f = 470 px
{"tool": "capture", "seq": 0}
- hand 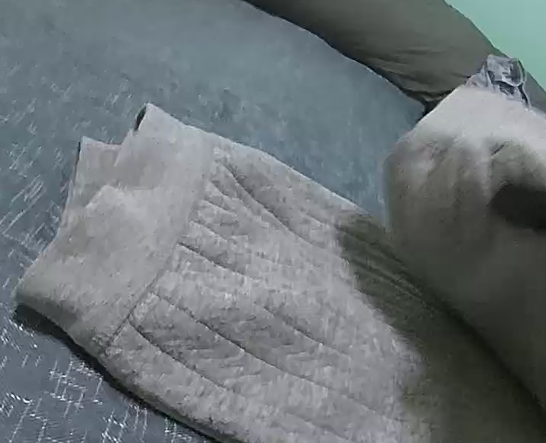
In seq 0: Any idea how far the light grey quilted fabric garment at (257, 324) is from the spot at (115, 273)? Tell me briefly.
approx 6.1 cm
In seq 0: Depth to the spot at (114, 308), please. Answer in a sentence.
I'd estimate 15.9 cm.
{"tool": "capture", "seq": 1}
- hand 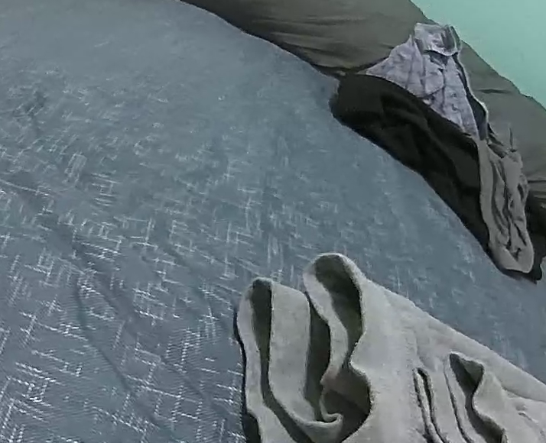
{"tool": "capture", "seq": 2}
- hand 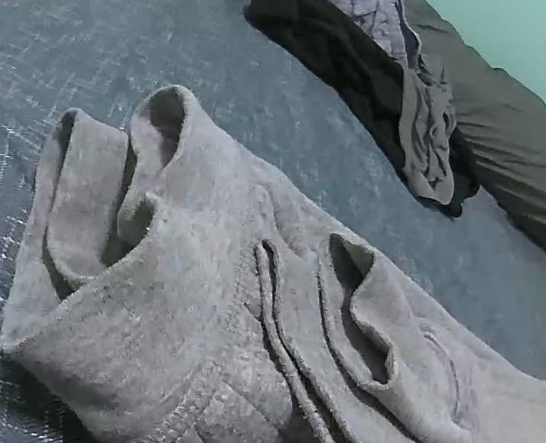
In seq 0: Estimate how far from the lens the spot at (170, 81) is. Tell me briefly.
Roughly 39.6 cm from the viewpoint.
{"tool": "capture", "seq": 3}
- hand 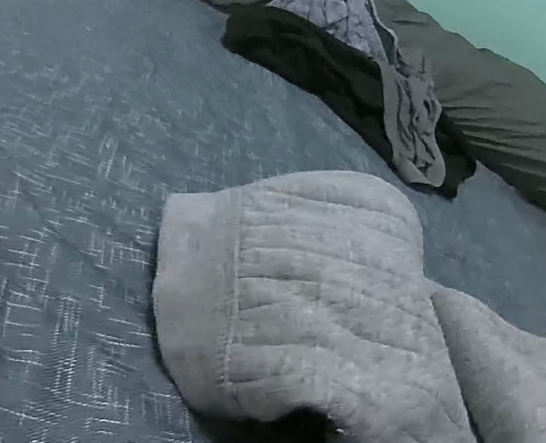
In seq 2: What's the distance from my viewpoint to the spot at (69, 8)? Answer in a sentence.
It's about 27.8 cm away.
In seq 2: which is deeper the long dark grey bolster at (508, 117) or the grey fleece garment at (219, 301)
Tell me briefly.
The long dark grey bolster, I'd say.
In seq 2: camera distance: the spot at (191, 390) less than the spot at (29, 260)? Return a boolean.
true
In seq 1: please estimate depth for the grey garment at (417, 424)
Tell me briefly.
Approximately 17.6 cm.
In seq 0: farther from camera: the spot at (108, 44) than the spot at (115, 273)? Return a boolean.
true
